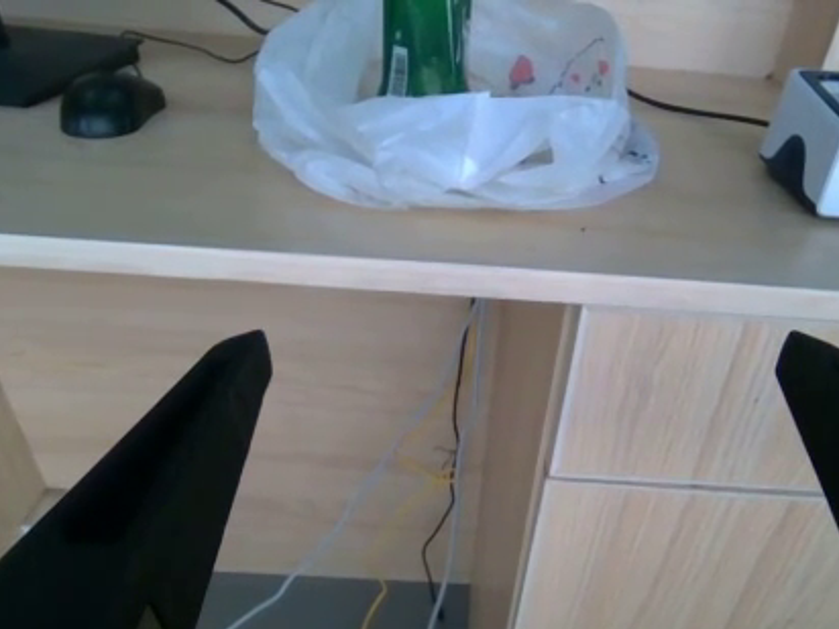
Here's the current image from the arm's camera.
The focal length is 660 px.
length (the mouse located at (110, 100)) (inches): 2.7
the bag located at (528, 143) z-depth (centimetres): 30.8
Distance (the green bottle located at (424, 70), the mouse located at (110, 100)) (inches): 8.1
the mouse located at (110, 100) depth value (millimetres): 429
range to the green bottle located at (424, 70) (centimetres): 42.9
